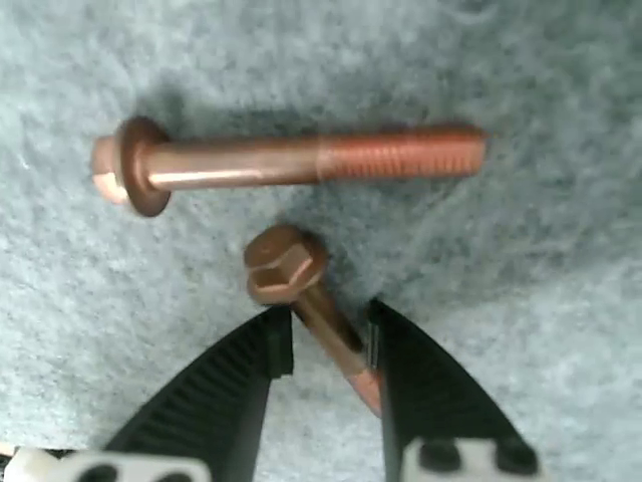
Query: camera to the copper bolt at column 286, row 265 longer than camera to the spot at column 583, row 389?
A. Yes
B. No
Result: B
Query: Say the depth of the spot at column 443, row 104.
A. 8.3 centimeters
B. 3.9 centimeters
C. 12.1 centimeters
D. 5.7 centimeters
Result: A
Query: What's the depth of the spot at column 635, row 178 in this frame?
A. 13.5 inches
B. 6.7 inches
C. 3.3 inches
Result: C
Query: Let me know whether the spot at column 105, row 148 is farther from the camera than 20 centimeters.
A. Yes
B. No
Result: B
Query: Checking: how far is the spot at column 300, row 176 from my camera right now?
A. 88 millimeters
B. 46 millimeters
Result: A
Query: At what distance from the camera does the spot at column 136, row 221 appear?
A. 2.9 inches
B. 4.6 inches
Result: B
